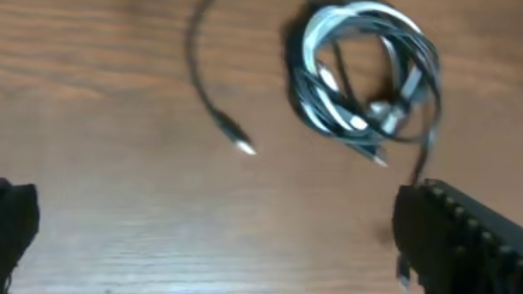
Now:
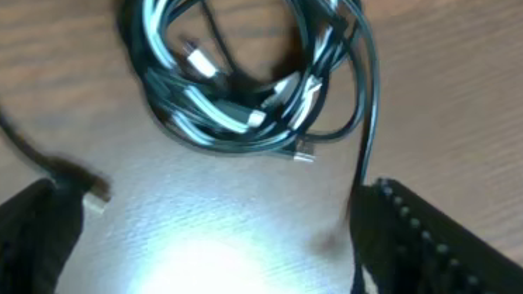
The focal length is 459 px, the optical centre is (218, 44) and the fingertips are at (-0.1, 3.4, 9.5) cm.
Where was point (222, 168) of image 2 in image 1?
[324, 153]
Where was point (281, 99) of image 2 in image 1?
[378, 116]
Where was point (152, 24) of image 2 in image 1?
[308, 44]
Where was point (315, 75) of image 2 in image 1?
[401, 107]
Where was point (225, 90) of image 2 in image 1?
[340, 100]
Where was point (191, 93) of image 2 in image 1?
[323, 93]
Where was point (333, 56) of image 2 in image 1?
[416, 96]
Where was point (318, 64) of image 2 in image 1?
[405, 98]
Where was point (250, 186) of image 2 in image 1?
[339, 171]
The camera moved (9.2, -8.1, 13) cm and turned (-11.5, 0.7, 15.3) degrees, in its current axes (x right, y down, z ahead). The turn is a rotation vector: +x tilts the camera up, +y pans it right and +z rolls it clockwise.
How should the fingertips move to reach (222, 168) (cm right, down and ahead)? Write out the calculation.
Same point in image 1: (324, 153)
Lens distortion: small
Corrected for the turn = (324, 153) rotated by (11.5, -0.7, -15.3) degrees = (328, 30)
Parallax in y = 30 − 168 = -138 px
Pixels from centre = 30 − 44 = -14 px
Depth = (focal length × move down − pixels from centre × move ahead) ÷ parallax = (459 × (-8.1) − (-14) × 13) ÷ (-138) = (-3717.9 − (-182)) ÷ (-138) = -3535.9 ÷ (-138) = 25.6 cm
Right of the camera = (x − centre x) × depth ÷ focal length = (222 − 218) × 25.6 ÷ 459 = 0.2 cm
Down from the camera = (y − centre y) × depth ÷ focal length = (168 − 44) × 25.6 ÷ 459 = 6.9 cm
From the fingertips = (right, down, depth) − fingertips = (0.2, 6.9, 25.6) − (-0.1, 3.4, 9.5) = (0.3, 3.5, 16.1) cm
Would the fingertips close on that exact spot? no
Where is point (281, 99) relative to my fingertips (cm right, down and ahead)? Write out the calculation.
Same point in image 1: (378, 116)
Lens distortion: small
Corrected for the turn = (378, 116) rotated by (11.5, -0.7, -15.3) degrees = (372, -19)
Parallax in y = -19 − 99 = -118 px
Pixels from centre = -19 − 44 = -63 px
Depth = (focal length × move down − pixels from centre × move ahead) ÷ parallax = (459 × (-8.1) − (-63) × 13) ÷ (-118) = (-3717.9 − (-819)) ÷ (-118) = -2898.9 ÷ (-118) = 24.6 cm
Right of the camera = (x − centre x) × depth ÷ focal length = (281 − 218) × 24.6 ÷ 459 = 3.4 cm
Down from the camera = (y − centre y) × depth ÷ focal length = (99 − 44) × 24.6 ÷ 459 = 2.9 cm
From the fingertips = (right, down, depth) − fingertips = (3.4, 2.9, 24.6) − (-0.1, 3.4, 9.5) = (3.5, -0.5, 15.1) cm
Would the fingertips close on that exact spot? no
